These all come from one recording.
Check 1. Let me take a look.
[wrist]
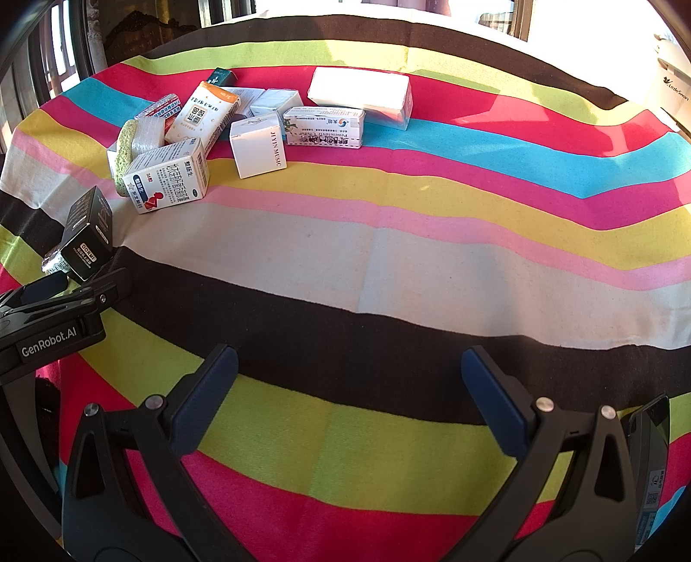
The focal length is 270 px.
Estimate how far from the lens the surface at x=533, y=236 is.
~17.1 centimetres
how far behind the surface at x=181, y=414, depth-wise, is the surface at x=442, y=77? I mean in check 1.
~17.9 centimetres
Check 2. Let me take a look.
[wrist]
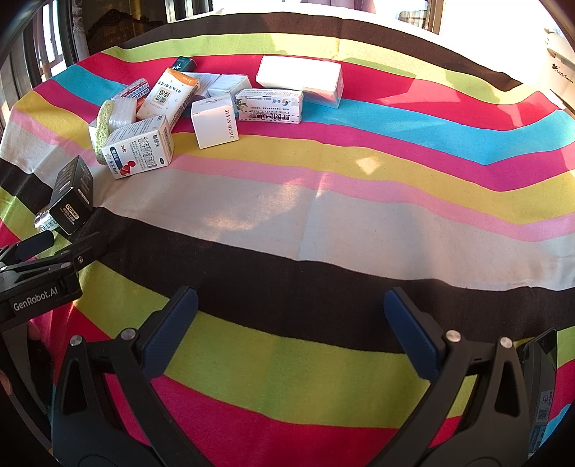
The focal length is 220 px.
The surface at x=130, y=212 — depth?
~16.0 centimetres
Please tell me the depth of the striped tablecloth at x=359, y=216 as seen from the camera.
~15.7 centimetres
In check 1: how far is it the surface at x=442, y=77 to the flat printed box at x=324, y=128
~17.4 centimetres
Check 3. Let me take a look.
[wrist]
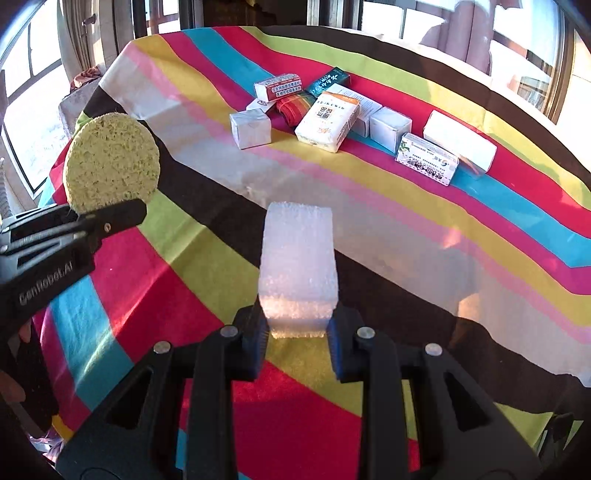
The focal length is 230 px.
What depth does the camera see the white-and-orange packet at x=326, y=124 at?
~24.5 centimetres
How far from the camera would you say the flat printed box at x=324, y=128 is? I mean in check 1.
~21.7 centimetres
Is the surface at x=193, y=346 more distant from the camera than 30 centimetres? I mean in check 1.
Nope
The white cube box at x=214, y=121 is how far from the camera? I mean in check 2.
~18.6 centimetres
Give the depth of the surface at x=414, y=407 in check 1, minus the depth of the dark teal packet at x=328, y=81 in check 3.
-18.9 centimetres
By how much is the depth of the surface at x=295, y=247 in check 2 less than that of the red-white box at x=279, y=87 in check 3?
13.6 centimetres
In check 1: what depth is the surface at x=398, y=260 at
~15.7 centimetres
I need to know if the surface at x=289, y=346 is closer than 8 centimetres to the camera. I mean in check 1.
Nope
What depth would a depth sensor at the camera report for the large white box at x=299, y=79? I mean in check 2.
~20.2 centimetres
